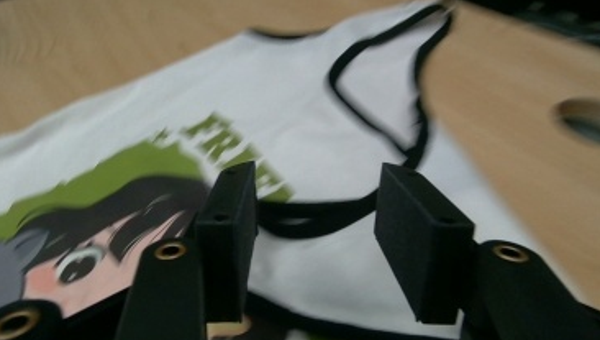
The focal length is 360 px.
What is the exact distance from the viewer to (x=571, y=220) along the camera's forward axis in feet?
0.60

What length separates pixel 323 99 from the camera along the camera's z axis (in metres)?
0.26

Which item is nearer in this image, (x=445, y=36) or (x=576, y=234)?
(x=576, y=234)

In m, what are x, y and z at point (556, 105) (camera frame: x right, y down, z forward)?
(0.172, -0.043, 0.245)

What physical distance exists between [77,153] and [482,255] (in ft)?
0.78

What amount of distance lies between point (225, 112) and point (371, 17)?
16.4 centimetres

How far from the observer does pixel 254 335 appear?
14.7cm

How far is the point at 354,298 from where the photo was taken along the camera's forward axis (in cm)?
15.9

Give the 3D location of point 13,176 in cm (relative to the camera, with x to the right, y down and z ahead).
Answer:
(-17.8, 0.4, 21.3)

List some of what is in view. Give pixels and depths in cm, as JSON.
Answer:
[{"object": "black strap", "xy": [310, 217], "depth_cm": 18.5}]

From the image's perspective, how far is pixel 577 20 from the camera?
1709 millimetres

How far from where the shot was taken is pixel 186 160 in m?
0.22

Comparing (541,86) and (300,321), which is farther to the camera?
(541,86)

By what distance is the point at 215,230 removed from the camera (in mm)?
72

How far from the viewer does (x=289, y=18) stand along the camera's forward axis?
0.35 meters

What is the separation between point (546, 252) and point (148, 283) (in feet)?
0.60

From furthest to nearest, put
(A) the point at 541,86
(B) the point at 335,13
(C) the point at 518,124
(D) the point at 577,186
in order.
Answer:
(B) the point at 335,13 → (A) the point at 541,86 → (C) the point at 518,124 → (D) the point at 577,186
